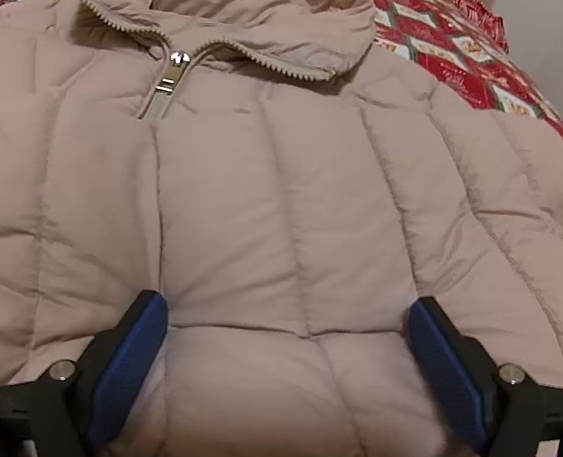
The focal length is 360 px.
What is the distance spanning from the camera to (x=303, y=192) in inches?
5.16

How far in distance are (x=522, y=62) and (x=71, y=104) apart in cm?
201.1

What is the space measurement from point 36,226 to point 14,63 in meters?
0.132

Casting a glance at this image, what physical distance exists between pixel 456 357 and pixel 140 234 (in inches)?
3.84

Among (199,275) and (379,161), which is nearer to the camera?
(199,275)

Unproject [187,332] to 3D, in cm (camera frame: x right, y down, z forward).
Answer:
(-2.7, 3.1, 10.0)

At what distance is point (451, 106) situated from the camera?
235 millimetres

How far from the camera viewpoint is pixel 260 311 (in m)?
0.102

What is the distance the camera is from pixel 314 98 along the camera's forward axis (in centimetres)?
19.1

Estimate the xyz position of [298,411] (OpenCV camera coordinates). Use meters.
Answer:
(0.004, 0.047, 0.083)

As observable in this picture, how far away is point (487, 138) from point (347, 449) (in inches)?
6.61

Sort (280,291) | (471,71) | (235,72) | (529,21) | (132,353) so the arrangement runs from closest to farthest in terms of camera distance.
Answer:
(132,353) → (280,291) → (235,72) → (471,71) → (529,21)

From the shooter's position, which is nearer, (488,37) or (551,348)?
(551,348)

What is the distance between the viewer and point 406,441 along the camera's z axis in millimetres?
80

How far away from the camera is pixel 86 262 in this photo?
0.095 m

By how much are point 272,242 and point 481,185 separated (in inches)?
4.42

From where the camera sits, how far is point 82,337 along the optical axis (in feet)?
0.279

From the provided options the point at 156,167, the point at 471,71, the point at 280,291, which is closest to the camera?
the point at 280,291

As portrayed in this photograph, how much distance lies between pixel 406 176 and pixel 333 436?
0.363 feet

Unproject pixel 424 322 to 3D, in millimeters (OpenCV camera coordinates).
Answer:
(42, 28, 98)

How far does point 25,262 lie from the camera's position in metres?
0.087

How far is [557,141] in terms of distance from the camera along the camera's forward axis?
7.04 inches

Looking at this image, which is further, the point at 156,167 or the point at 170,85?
the point at 170,85
